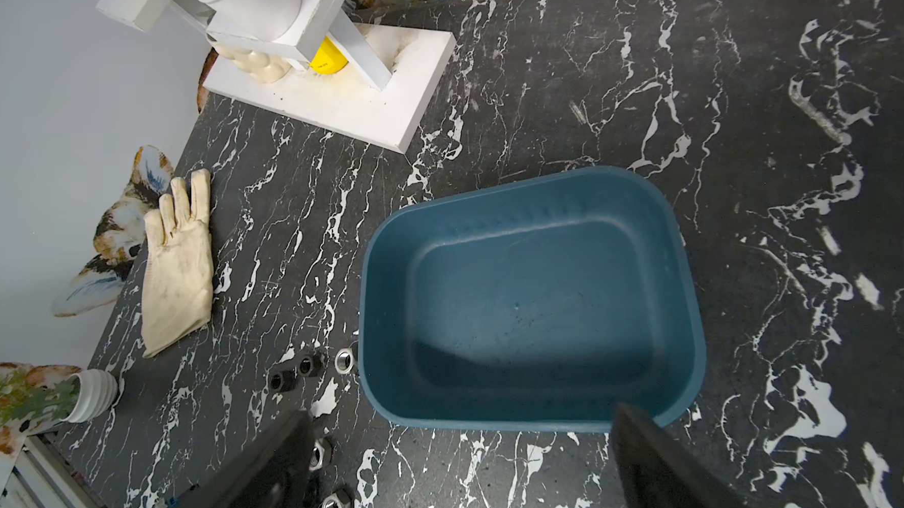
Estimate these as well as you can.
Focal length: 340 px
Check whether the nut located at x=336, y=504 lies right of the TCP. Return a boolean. false
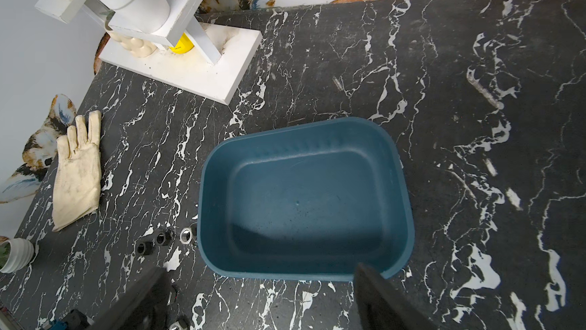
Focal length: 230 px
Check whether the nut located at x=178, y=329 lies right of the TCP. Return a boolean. false
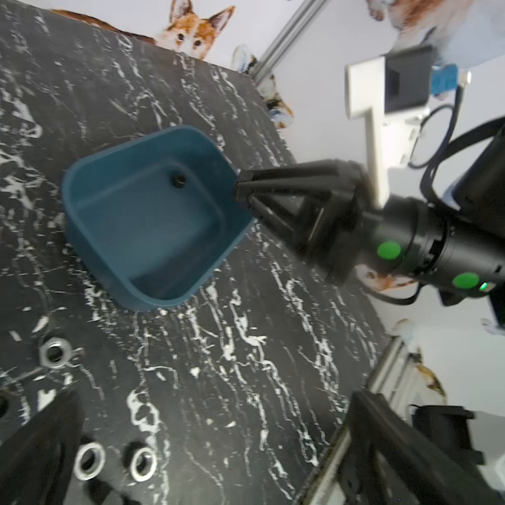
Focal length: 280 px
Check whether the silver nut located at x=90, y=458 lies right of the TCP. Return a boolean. false
